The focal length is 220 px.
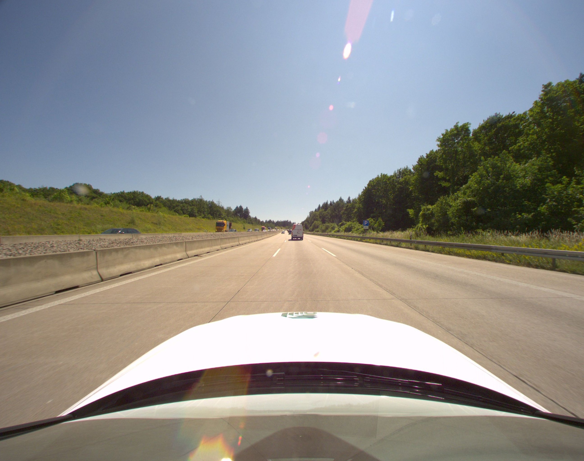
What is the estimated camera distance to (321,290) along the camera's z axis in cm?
561

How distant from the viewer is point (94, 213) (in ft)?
128

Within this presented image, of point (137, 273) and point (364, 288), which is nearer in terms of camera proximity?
point (364, 288)

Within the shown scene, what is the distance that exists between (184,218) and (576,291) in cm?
8488

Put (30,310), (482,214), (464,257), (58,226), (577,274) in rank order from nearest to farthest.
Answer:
(30,310) < (577,274) < (464,257) < (482,214) < (58,226)

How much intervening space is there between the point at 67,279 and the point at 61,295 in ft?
2.57

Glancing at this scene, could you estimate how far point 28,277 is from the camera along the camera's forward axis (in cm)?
520

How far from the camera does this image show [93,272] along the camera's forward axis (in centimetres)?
680

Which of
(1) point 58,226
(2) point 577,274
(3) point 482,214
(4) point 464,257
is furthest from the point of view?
(1) point 58,226

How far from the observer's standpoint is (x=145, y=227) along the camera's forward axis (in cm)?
4570

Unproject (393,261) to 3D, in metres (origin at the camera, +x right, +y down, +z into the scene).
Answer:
(4.64, 1.53, 10.42)

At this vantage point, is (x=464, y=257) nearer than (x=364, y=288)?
No

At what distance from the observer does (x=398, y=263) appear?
9.88 meters

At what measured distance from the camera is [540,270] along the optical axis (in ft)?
25.7

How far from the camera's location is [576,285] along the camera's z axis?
574 cm

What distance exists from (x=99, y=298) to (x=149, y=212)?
6592 centimetres

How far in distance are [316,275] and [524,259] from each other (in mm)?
8831

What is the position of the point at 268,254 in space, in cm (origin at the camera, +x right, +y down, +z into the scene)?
(-184, 167, 1456)

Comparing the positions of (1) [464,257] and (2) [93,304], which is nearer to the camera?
(2) [93,304]

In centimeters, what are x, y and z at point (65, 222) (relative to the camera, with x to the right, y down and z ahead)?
(-3307, -94, 3139)

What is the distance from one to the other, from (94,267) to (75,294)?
1.49 metres

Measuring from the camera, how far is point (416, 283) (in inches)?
244

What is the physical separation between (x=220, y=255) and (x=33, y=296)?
31.1ft
